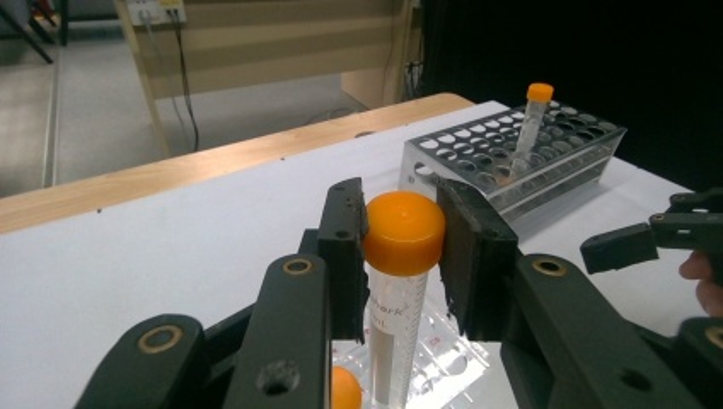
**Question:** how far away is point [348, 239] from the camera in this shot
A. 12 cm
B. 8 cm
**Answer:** B

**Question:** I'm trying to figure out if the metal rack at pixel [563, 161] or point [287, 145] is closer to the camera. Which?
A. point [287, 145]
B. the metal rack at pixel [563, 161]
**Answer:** B

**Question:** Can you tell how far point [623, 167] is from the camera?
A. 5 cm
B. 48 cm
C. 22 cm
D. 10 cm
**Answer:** B

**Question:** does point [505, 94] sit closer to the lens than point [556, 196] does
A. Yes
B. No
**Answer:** B

